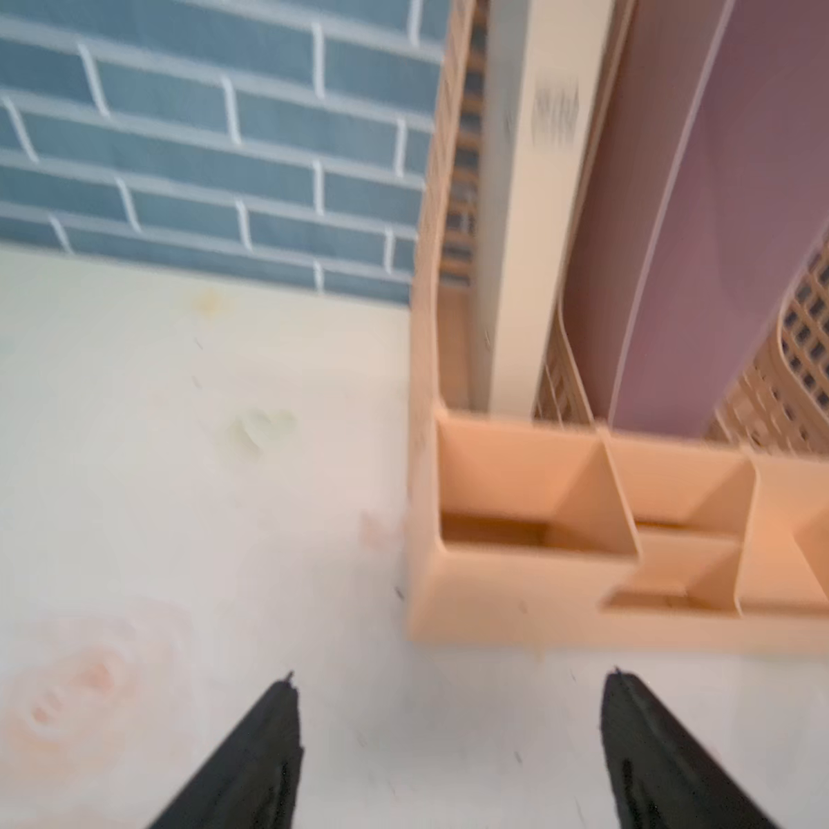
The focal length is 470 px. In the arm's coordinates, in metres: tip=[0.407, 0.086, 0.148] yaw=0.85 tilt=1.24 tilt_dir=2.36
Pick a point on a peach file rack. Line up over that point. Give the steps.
Peach file rack: pixel (705, 616)
Spot straight below the gripper: (379, 800)
Offset right in the picture ≈ 0.149 m
Offset up in the picture ≈ 0.067 m
Picture right, in the arm's axes = (cos(yaw), sin(yaw)) = (cos(0.85), sin(0.85)) = (0.660, 0.751)
Picture up, in the arm's axes = (-sin(yaw), cos(yaw)) = (-0.751, 0.660)
Move = offset right · picture right + offset up · picture up = 0.149 · (0.660, 0.751) + 0.067 · (-0.751, 0.660) = (0.048, 0.156) m
Goal = tip + move = (0.407, 0.086) + (0.048, 0.156) = (0.455, 0.242) m
Distance to move = √(0.048² + 0.156²) = 0.163 m
Lined up before the move (within 0.02 m)? 0.163 ≥ 0.02, so no
